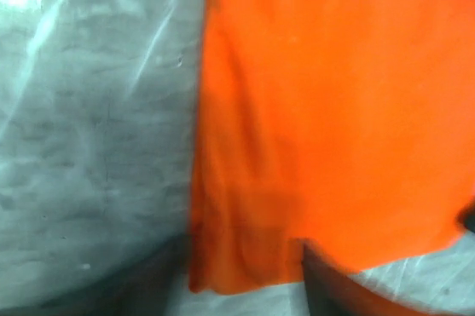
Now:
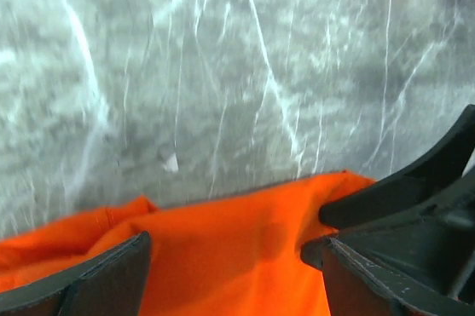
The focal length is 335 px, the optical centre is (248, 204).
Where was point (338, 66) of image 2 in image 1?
out of view
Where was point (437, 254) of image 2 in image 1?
out of view
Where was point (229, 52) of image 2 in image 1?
out of view
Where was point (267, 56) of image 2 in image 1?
out of view
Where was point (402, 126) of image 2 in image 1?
out of view
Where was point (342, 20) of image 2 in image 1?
out of view
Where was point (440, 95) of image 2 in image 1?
out of view
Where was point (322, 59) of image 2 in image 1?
out of view
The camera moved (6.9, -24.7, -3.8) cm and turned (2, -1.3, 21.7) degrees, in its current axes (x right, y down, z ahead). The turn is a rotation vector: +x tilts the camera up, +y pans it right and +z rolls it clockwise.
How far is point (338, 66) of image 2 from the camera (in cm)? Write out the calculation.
Match in image 1: out of view, so can't triangulate
Estimated depth ~ 25.6 cm
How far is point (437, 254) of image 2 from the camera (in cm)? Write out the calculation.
Match in image 1: out of view, so can't triangulate
Estimated depth ~ 16.5 cm
